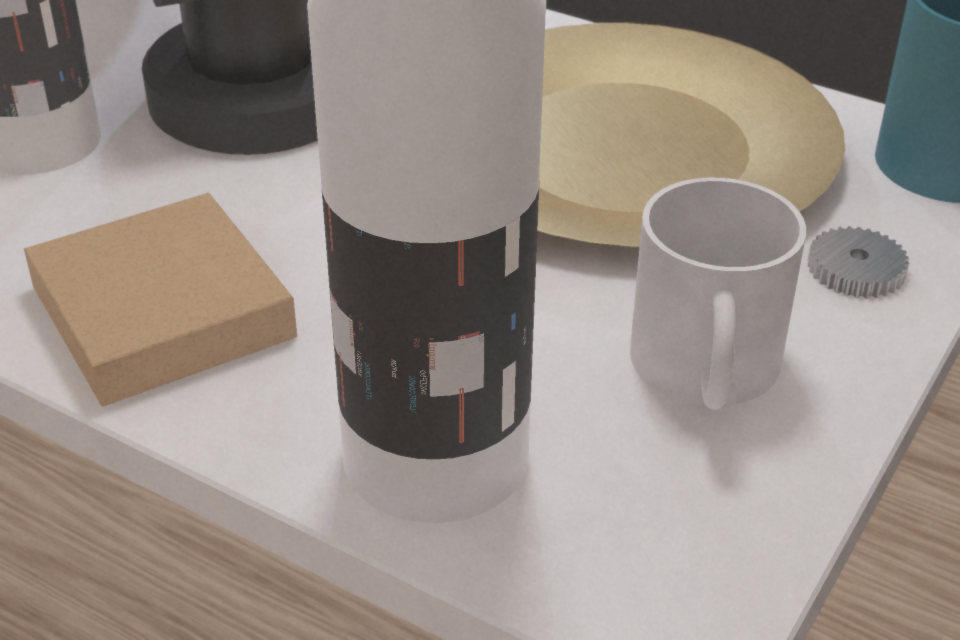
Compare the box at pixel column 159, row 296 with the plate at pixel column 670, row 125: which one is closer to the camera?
the box
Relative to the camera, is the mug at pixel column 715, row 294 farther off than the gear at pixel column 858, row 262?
nope
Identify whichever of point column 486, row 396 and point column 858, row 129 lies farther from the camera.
point column 858, row 129
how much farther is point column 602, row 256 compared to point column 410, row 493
16.7 cm
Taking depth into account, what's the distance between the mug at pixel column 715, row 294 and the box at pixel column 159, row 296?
27.9 cm
